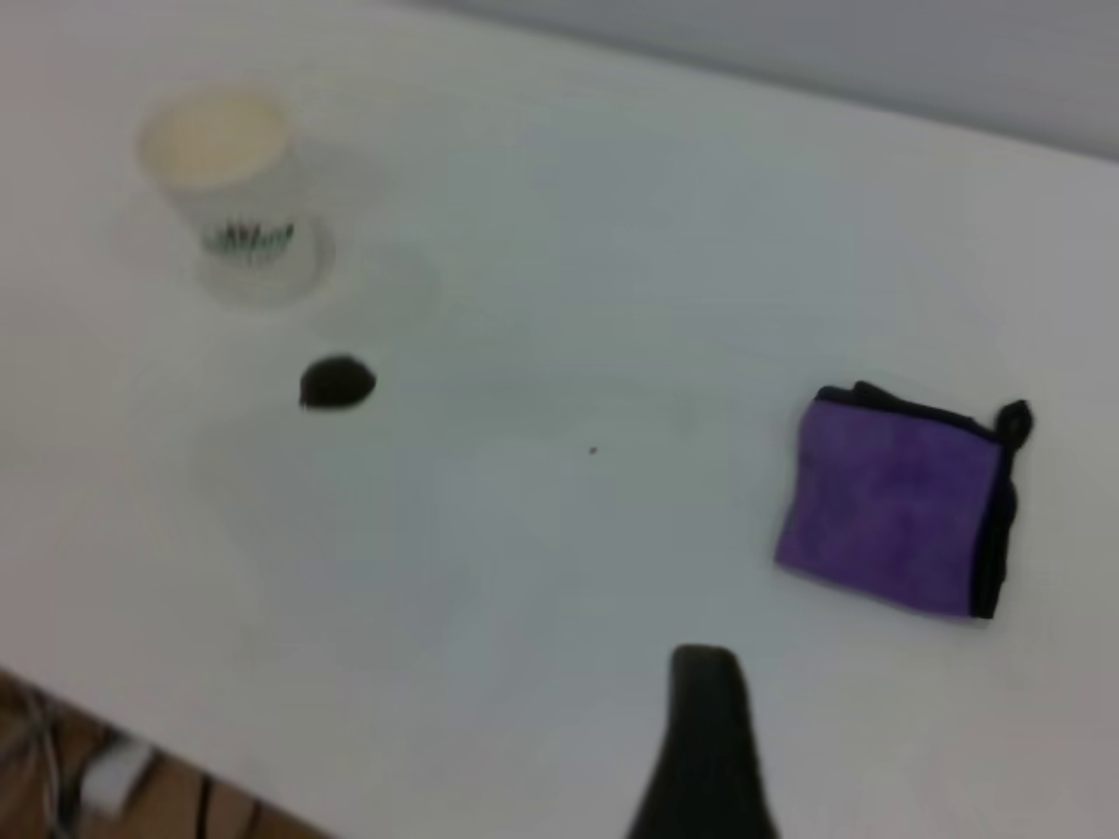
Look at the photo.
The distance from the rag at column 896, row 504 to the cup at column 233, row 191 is 39.6 cm.
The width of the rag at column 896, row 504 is 11.1 cm.
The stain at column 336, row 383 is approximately 4.7 cm in width.
